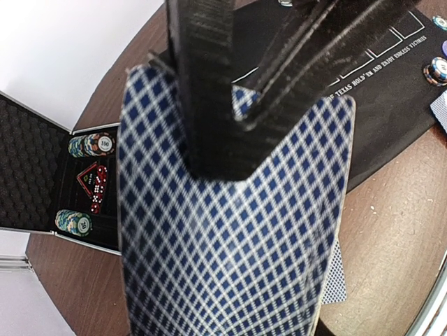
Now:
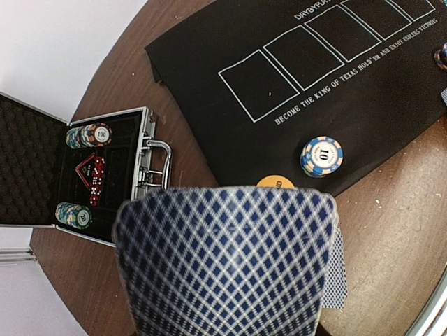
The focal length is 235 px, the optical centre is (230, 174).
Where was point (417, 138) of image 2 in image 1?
[408, 147]
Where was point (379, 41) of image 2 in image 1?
[372, 58]
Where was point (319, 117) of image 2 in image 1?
hidden
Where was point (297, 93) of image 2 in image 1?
hidden
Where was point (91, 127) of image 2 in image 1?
[94, 136]
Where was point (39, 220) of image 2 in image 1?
[38, 226]
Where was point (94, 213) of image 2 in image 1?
[95, 221]
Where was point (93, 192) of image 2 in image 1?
[94, 200]
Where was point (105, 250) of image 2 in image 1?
[105, 257]
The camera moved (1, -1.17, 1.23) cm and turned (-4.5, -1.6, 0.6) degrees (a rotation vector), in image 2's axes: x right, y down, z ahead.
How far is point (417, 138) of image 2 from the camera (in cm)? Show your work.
Same point in image 1: (408, 147)
Lens distortion: too large to triangulate
Estimated depth ≈ 22.1 cm
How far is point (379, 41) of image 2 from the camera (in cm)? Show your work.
Same point in image 1: (372, 58)
Lens distortion: too large to triangulate
Estimated depth ≈ 24.8 cm
